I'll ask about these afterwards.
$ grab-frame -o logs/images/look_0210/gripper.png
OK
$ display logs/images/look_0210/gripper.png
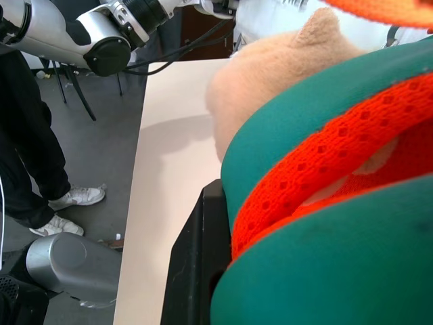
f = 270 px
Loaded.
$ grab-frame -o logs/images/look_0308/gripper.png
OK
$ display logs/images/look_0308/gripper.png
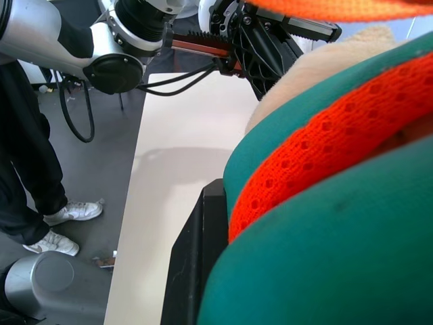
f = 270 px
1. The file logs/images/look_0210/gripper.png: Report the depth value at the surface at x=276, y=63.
About 0.101 m.
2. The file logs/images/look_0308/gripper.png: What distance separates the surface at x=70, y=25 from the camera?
0.271 m from the camera.
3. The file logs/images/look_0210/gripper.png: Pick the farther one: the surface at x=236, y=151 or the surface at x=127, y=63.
I'd go with the surface at x=127, y=63.
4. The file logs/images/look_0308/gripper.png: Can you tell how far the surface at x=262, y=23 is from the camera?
Roughly 0.153 m.
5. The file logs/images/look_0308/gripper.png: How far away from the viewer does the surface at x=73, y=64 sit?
0.283 m, roughly.
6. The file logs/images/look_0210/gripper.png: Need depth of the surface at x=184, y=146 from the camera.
It's 0.427 m away.
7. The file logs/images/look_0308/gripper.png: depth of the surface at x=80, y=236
Around 1.183 m.
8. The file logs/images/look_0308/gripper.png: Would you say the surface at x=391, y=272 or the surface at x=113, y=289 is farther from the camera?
The surface at x=113, y=289 is deeper.
